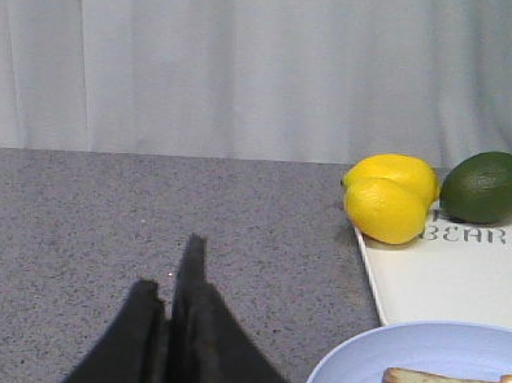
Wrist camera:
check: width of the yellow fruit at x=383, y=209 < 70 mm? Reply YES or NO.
YES
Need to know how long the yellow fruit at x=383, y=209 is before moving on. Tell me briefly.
It's 74 mm long.
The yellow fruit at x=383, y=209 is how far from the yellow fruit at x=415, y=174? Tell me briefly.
The distance is about 70 mm.
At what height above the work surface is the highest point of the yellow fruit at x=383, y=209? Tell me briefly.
It reaches 62 mm.
